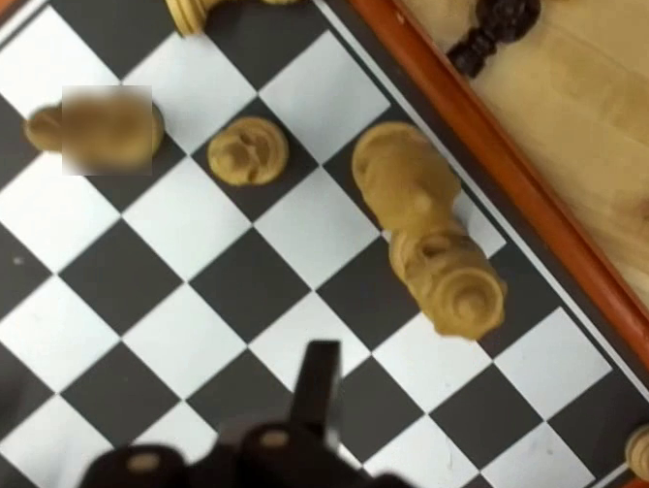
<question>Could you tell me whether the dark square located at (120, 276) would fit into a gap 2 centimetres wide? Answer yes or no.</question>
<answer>no</answer>
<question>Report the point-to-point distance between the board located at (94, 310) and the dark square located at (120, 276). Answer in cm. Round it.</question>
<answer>Estimated: 2 centimetres.</answer>
